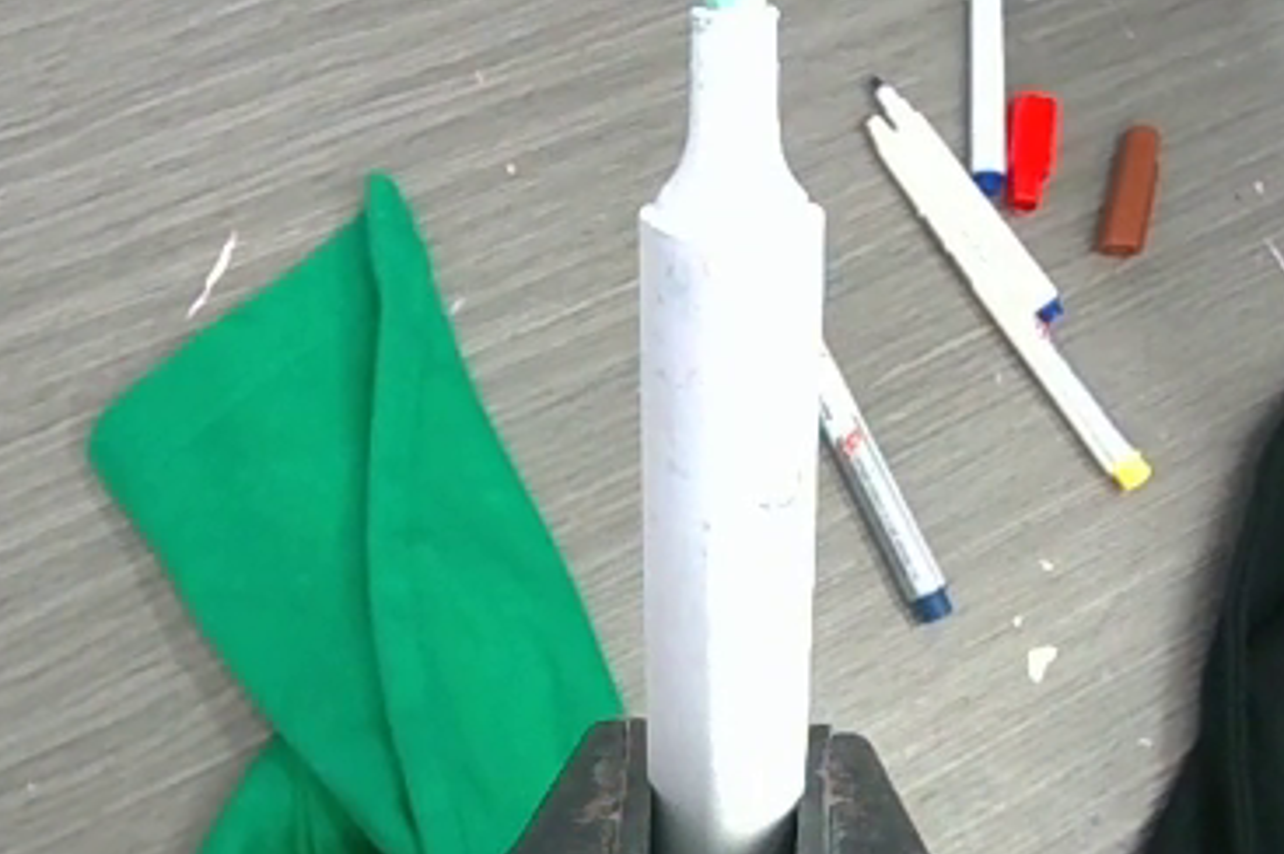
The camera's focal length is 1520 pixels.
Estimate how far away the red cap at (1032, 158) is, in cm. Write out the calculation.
Physical size ~ 3.5 cm
Opposite edges: (1032, 92), (1032, 208)
Apparent size = 208 - 92 = 116 px
Depth = focal length * physical size / apparent size = 1520 * 3.5 / 116 = 45.9 cm
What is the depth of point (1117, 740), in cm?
41.8
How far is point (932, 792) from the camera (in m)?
0.402
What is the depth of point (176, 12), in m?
0.392
